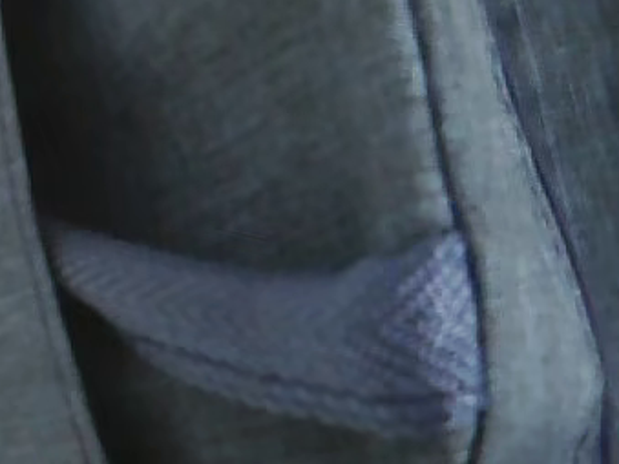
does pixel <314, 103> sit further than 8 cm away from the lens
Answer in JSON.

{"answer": true}

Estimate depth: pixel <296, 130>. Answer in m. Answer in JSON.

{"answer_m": 0.107}

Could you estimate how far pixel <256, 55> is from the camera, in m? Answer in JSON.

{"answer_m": 0.109}

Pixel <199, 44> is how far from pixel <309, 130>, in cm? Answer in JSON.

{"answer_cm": 1.9}

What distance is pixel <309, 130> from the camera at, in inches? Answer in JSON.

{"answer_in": 4.2}

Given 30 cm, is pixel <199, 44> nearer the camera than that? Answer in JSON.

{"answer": true}

